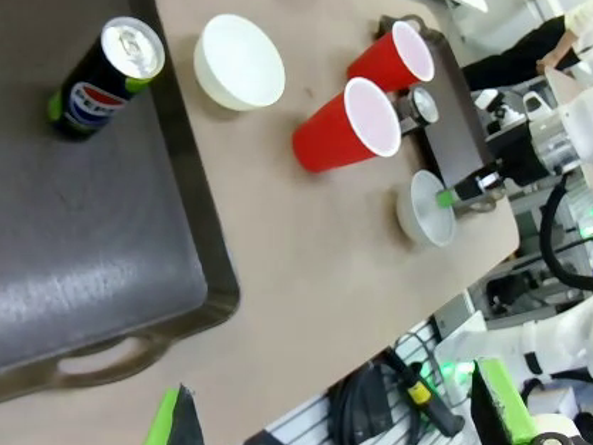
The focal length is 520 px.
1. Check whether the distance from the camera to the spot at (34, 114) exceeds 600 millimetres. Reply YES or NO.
NO.
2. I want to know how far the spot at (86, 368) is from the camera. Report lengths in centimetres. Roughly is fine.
39 centimetres.
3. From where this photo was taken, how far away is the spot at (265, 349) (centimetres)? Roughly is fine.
55 centimetres.
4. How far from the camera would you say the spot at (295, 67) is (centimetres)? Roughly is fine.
75 centimetres.
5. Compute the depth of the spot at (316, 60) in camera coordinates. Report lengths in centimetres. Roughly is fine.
81 centimetres.
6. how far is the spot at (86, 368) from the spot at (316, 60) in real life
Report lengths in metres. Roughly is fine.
0.60 metres.
